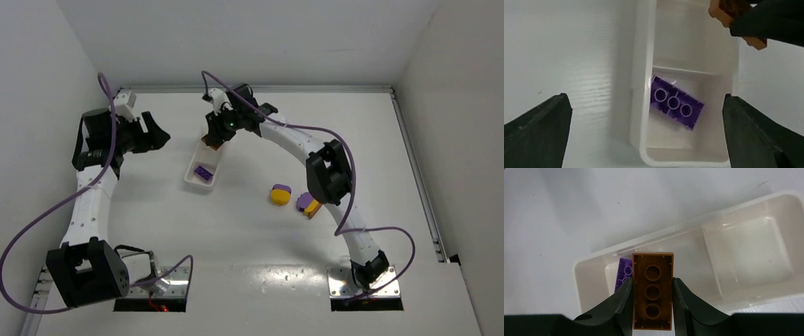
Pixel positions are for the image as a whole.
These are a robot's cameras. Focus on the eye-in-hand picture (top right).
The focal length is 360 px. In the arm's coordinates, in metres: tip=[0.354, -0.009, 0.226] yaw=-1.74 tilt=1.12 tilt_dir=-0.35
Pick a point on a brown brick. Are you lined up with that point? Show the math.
Brown brick: at (728, 4)
Spot straight below the gripper: (574, 124)
Error right in the image ≈ 0.101 m
Error up in the image ≈ 0.091 m
Image right, in the arm's axes = (cos(yaw), sin(yaw)) = (cos(-1.74), sin(-1.74)) = (-0.168, -0.986)
Image up, in the arm's axes = (-sin(yaw), cos(yaw)) = (0.986, -0.168)
Move = error right × image right + error up × image up = 0.101 × (-0.168, -0.986) + 0.091 × (0.986, -0.168) = (0.073, -0.115) m
Target = tip + move = (0.354, -0.009) + (0.073, -0.115) = (0.427, -0.124) m
Distance to move = √(0.073² + (-0.115)²) = 0.136 m
Lined up (within 0.02 m)? 0.136 ≥ 0.02, so no
